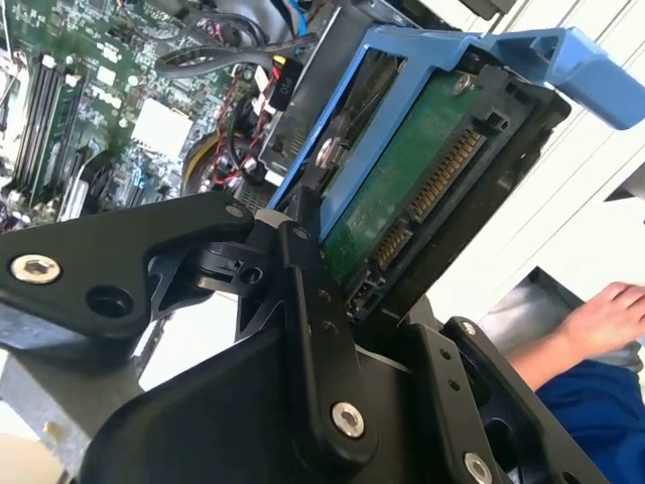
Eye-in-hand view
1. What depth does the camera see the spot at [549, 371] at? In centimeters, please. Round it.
Looks like 65 centimeters.
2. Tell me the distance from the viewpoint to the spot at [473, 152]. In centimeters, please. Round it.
Depth: 9 centimeters.
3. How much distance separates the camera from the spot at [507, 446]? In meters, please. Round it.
I'd say 0.10 meters.
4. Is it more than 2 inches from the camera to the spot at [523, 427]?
Yep
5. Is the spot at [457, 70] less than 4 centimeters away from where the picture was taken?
Nope
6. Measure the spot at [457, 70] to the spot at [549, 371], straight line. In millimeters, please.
Around 694 millimeters.
